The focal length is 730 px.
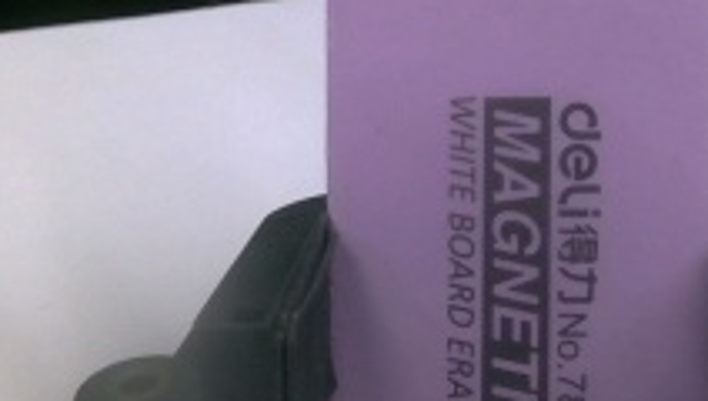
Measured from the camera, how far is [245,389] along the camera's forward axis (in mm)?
74

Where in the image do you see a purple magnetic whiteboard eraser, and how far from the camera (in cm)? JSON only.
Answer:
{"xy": [519, 225], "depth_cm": 8.6}

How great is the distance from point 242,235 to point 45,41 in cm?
16.5

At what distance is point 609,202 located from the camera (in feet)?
0.277

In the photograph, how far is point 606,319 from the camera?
8.4cm

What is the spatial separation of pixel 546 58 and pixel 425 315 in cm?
3.4

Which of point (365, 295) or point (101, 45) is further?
point (101, 45)

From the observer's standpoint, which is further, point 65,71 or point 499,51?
point 65,71

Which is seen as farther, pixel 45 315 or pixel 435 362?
pixel 45 315

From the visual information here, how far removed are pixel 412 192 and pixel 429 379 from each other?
0.023 meters

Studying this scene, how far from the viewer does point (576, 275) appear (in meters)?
0.085

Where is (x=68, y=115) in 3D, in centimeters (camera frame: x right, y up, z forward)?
(-13.0, 3.9, 35.4)

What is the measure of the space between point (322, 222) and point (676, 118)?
1.80 inches

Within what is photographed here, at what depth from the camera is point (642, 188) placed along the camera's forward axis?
8.3cm

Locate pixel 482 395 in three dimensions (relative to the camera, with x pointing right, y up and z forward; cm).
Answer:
(1.6, -2.4, 8.6)

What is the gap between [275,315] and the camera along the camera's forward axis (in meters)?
0.075

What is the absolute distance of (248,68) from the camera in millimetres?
416

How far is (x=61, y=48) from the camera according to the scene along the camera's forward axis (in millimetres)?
394
